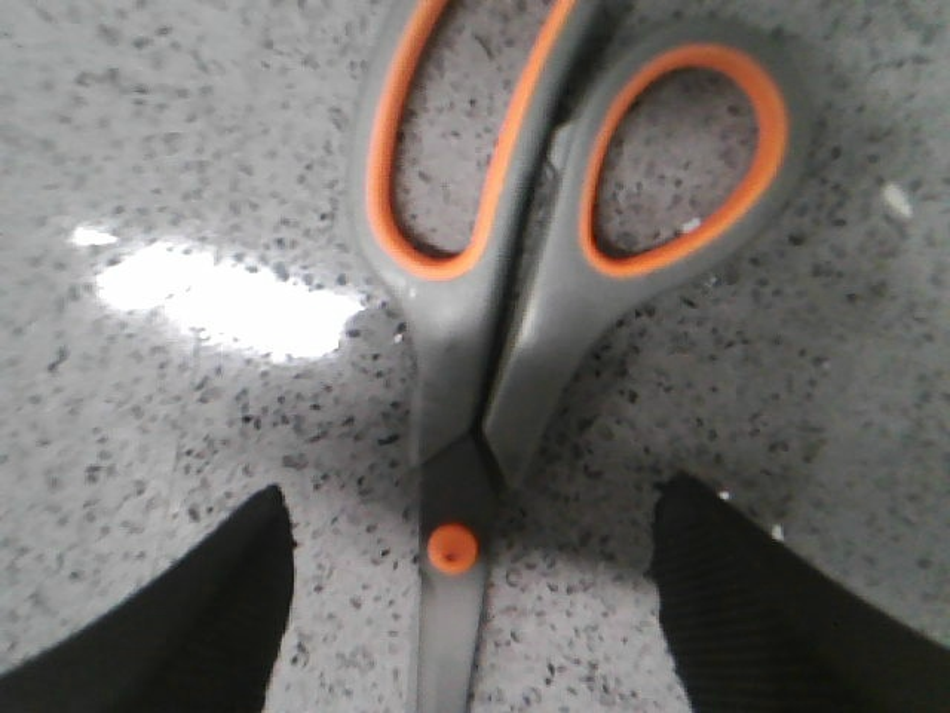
Would the hand remain short of the scissors near x=490, y=379 following a 2 inches forward move along its axis? No
hand lined up w/ the scissors near x=490, y=379 to within 1 inch? Yes
